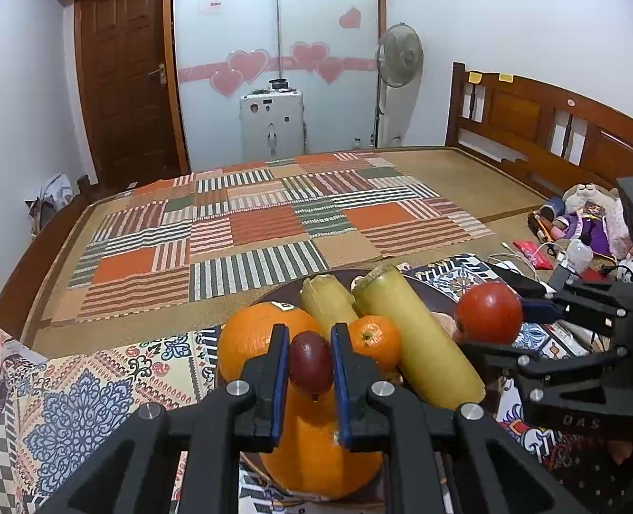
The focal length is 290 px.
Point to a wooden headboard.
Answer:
(563, 128)

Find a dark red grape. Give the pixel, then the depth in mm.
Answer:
(310, 367), 102 mm

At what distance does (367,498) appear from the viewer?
109 mm

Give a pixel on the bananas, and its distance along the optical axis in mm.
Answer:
(416, 337), 156 mm

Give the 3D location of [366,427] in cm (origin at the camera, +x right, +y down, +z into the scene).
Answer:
(1.3, 4.2, 6.3)

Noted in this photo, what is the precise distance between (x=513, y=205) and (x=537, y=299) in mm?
950

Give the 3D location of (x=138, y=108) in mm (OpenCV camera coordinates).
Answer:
(-1490, -1253, 1884)

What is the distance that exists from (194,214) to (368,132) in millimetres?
1738

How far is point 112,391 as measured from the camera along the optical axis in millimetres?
179

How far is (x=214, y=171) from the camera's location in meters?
1.126

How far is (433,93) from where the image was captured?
1.519 metres

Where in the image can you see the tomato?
(488, 312)

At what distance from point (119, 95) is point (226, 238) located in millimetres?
2192

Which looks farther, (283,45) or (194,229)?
(283,45)

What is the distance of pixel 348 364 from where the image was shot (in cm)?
8.6

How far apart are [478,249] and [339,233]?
0.360 metres

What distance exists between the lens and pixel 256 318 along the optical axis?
16.3cm

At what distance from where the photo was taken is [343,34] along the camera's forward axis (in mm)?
1629

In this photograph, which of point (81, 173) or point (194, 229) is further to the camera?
point (81, 173)

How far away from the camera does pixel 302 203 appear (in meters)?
0.848

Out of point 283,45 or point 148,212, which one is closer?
point 148,212

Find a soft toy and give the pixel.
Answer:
[590,219]
